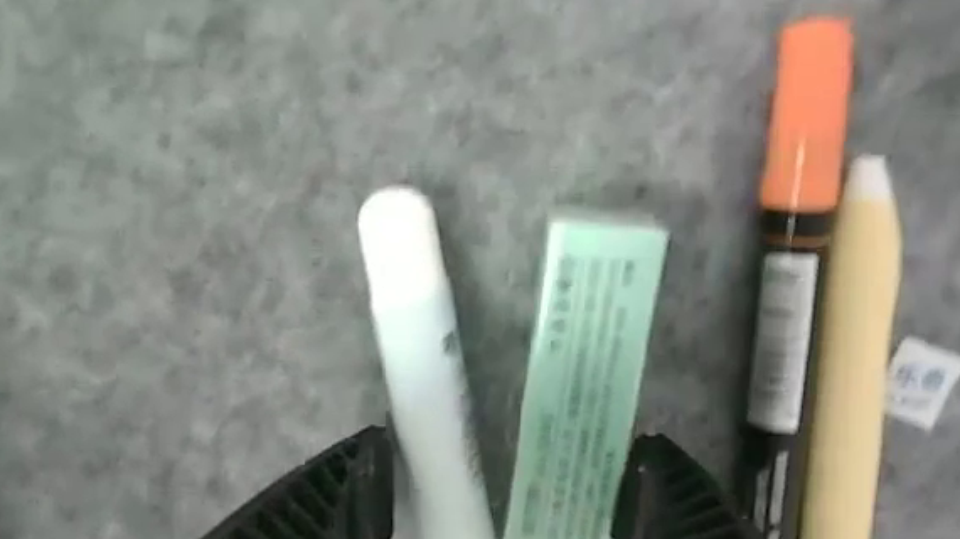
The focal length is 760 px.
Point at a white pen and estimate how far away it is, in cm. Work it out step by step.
Pixel: (423, 364)
Edges: (410, 468), (474, 457)
Apparent span = sqrt((474 - 410)^2 + (468 - 457)^2) = 65 px
Physical span ≈ 1.0 cm
Depth = focal length * physical span / apparent span = 760 * 1.0 / 65 = 11.7 cm
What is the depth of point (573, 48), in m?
0.109
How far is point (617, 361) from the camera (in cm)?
10.9
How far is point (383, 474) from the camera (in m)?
0.117
